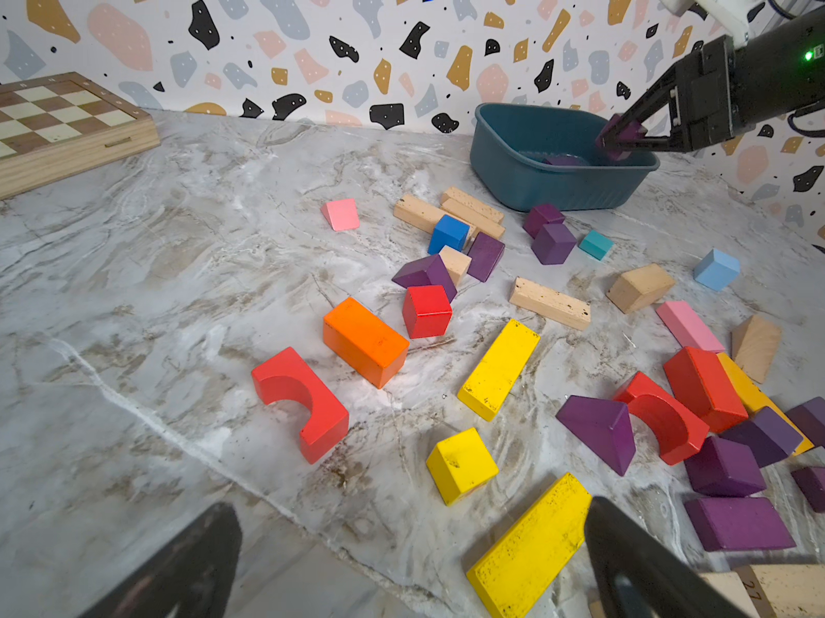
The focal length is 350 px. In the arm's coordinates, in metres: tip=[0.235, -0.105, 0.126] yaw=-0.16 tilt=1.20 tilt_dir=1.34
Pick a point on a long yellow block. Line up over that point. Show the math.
Long yellow block: at (512, 576)
Spot straight below the gripper: (369, 577)
Gap right in the image ≈ 0.072 m
Gap up in the image ≈ 0.000 m
Image right, in the arm's axes = (cos(yaw), sin(yaw)) = (cos(-0.16), sin(-0.16)) = (0.987, -0.159)
Image up, in the arm's axes = (-sin(yaw), cos(yaw)) = (0.159, 0.987)
Move = gap right × image right + gap up × image up = 0.072 × (0.987, -0.159) + 0.000 × (0.159, 0.987) = (0.071, -0.011) m
Goal = tip + move = (0.235, -0.105) + (0.071, -0.011) = (0.306, -0.116) m
Length of the move = √(0.071² + (-0.011)²) = 0.072 m
Lined up before the move (within 0.02 m)? 0.072 ≥ 0.02, so no
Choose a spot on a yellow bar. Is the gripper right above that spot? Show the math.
Yellow bar: at (756, 400)
Spot straight below the gripper: (369, 577)
Gap right in the image ≈ 0.317 m
Gap up in the image ≈ 0.122 m
Image right, in the arm's axes = (cos(yaw), sin(yaw)) = (cos(-0.16), sin(-0.16)) = (0.987, -0.159)
Image up, in the arm's axes = (-sin(yaw), cos(yaw)) = (0.159, 0.987)
Move = gap right × image right + gap up × image up = 0.317 × (0.987, -0.159) + 0.122 × (0.159, 0.987) = (0.332, 0.070) m
Goal = tip + move = (0.235, -0.105) + (0.332, 0.070) = (0.567, -0.035) m
Length of the move = √(0.332² + 0.070²) = 0.339 m
Lined up (within 0.02 m)? 0.339 ≥ 0.02, so no
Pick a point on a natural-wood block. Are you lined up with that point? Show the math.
Natural-wood block: at (533, 297)
Spot straight below the gripper: (369, 577)
Gap right in the image ≈ 0.134 m
Gap up in the image ≈ 0.202 m
Image right, in the arm's axes = (cos(yaw), sin(yaw)) = (cos(-0.16), sin(-0.16)) = (0.987, -0.159)
Image up, in the arm's axes = (-sin(yaw), cos(yaw)) = (0.159, 0.987)
Move = gap right × image right + gap up × image up = 0.134 × (0.987, -0.159) + 0.202 × (0.159, 0.987) = (0.164, 0.178) m
Goal = tip + move = (0.235, -0.105) + (0.164, 0.178) = (0.399, 0.073) m
Length of the move = √(0.164² + 0.178²) = 0.242 m
Lined up (within 0.02 m)? 0.242 ≥ 0.02, so no
